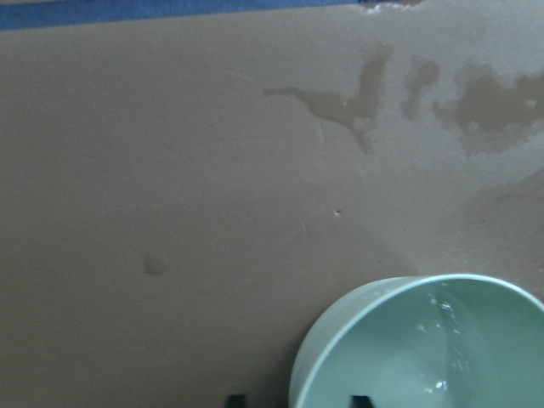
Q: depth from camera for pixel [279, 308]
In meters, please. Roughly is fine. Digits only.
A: 0.17
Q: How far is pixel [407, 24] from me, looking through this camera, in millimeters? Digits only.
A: 180
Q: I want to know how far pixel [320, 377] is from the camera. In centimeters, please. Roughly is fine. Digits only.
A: 17
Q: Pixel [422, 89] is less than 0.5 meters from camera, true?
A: Yes
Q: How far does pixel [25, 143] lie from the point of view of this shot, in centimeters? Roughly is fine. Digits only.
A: 15
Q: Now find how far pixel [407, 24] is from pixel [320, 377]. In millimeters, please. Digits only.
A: 163
